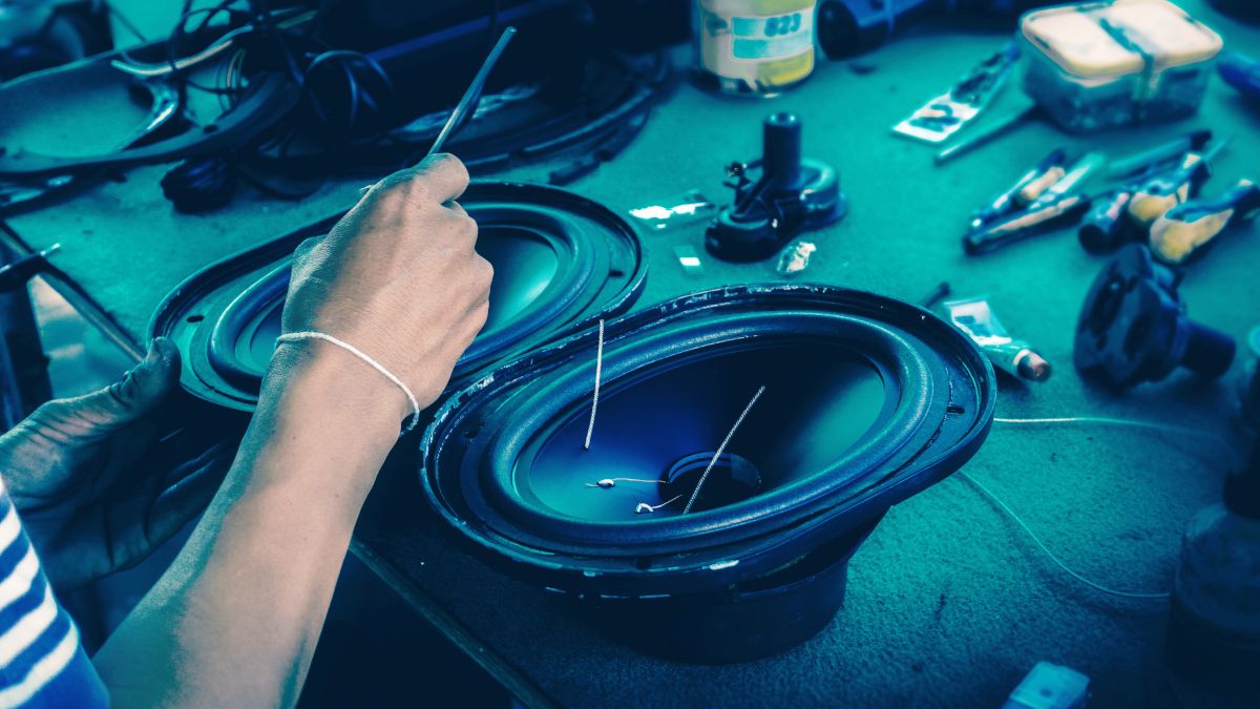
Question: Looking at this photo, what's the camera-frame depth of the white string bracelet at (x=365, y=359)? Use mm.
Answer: 495 millimeters

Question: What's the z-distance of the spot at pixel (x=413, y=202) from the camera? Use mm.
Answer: 532 millimeters

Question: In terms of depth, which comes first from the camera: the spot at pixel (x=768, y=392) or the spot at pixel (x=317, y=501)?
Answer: the spot at pixel (x=317, y=501)

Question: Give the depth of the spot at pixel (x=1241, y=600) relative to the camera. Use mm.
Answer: 492 millimeters

